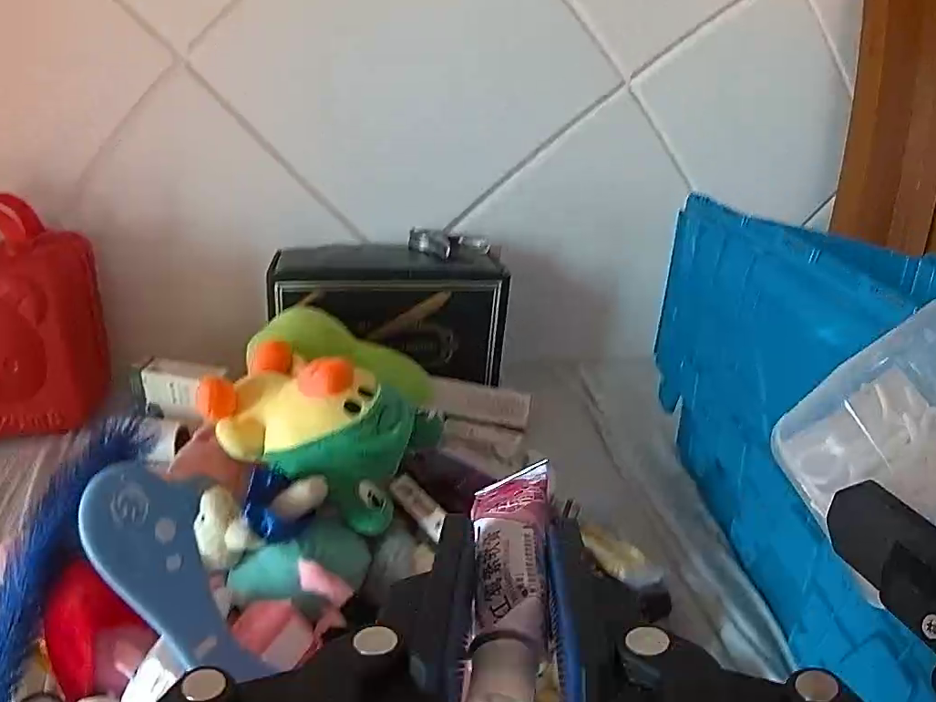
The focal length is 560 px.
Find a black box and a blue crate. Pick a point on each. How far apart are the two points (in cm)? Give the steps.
Black box: pixel (443, 311), depth ≈ 63.1 cm
Blue crate: pixel (767, 306), depth ≈ 39.1 cm
Offset in the image plane ≈ 27.1 cm
Depth offset = 63.1 − 39.1 = 24.0 cm
Straight-line distance = √(offset in the image plane² + depth offset²) = √(27.1² + 24.0²) = 36.2 cm
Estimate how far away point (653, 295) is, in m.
0.869
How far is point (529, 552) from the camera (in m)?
0.119
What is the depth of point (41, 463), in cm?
47.9
